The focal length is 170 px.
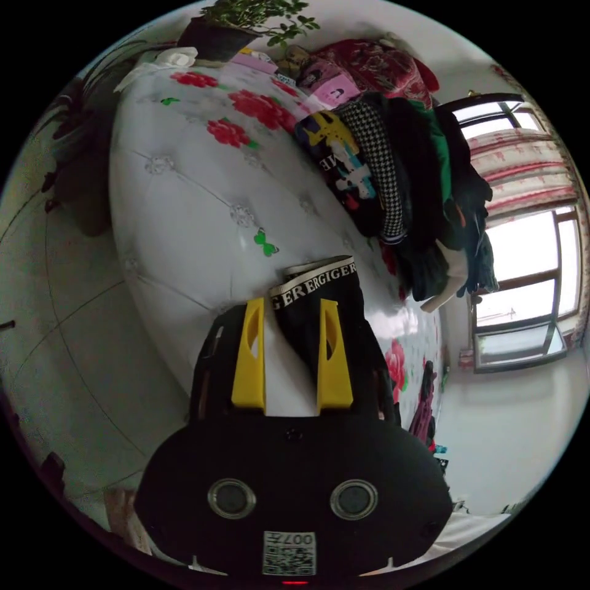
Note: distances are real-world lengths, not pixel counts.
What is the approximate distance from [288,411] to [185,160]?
37.8cm

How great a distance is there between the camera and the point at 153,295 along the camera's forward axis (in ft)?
0.472

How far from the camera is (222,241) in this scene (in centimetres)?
19.1

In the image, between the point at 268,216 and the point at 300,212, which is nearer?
the point at 268,216

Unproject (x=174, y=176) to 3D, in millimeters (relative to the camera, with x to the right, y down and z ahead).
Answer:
(-154, -154, 153)

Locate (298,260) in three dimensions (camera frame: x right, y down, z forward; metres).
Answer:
(0.003, -0.062, 0.273)

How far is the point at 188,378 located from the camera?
15.2 cm

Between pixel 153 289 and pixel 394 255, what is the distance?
771mm

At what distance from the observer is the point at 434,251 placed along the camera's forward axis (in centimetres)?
49.9

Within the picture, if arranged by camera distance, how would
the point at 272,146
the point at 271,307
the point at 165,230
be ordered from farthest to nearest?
the point at 272,146
the point at 271,307
the point at 165,230

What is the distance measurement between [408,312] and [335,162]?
2.123ft

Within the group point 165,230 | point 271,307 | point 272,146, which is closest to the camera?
point 165,230

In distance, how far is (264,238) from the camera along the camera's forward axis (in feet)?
0.768

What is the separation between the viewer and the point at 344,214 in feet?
1.346

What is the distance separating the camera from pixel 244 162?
0.757 ft

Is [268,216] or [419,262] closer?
[268,216]

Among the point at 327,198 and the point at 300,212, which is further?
the point at 327,198

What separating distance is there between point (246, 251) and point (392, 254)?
0.628m

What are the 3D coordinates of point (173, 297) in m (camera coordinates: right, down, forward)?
(-0.128, -0.002, 0.153)

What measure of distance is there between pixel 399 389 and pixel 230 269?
0.653 m

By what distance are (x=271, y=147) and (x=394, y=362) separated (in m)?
0.676

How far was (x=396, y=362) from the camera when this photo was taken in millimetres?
494

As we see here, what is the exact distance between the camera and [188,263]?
0.163 m
